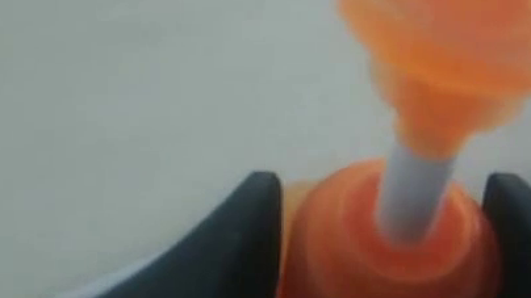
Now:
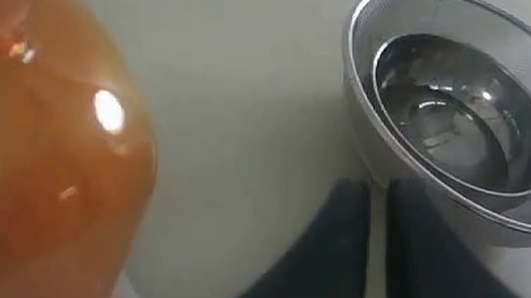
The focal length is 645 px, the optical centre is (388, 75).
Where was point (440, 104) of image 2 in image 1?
out of view
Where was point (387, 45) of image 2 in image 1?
out of view
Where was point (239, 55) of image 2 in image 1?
[481, 135]
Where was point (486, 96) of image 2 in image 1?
out of view
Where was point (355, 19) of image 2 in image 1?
out of view
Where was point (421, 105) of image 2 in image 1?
out of view
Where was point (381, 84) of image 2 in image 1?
out of view
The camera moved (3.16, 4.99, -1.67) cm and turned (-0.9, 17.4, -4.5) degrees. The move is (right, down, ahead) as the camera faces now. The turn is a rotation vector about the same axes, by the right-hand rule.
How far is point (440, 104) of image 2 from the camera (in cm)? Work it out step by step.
In image 1: out of view, so can't triangulate
Depth ≈ 47.9 cm
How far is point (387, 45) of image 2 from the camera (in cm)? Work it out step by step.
In image 1: out of view, so can't triangulate
Depth ≈ 45.6 cm
